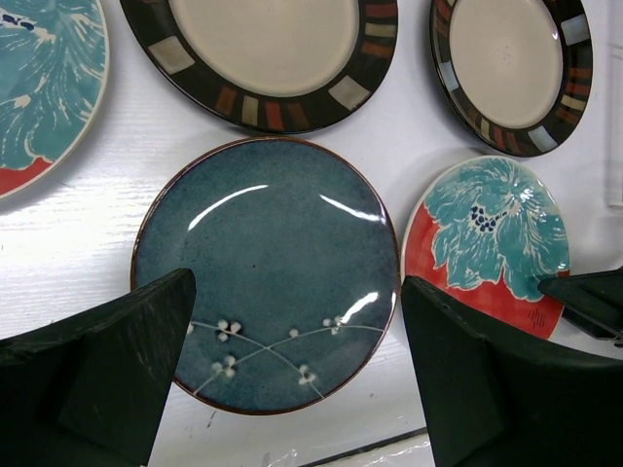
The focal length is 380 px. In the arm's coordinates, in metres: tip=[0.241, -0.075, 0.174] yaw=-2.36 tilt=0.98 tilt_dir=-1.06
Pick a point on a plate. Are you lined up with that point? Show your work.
Plate: pixel (282, 233)
Going straight down, the gripper lands at: (227, 267)
Error right in the image ~ 0.043 m
Error up in the image ~ 0.028 m
Image right, in the arm's axes = (cos(yaw), sin(yaw)) = (cos(-2.36), sin(-2.36)) = (-0.710, -0.704)
Image up, in the arm's axes = (-sin(yaw), cos(yaw)) = (0.704, -0.710)
Move = error right * image right + error up * image up = 0.043 * (-0.710, -0.704) + 0.028 * (0.704, -0.710) = (-0.011, -0.050) m
Goal = tip + move = (0.241, -0.075) + (-0.011, -0.050) = (0.230, -0.125) m
Distance to move = sqrt((-0.011)**2 + (-0.050)**2) = 0.051 m
Lined up (within 0.02 m)? 0.051 >= 0.02, so no
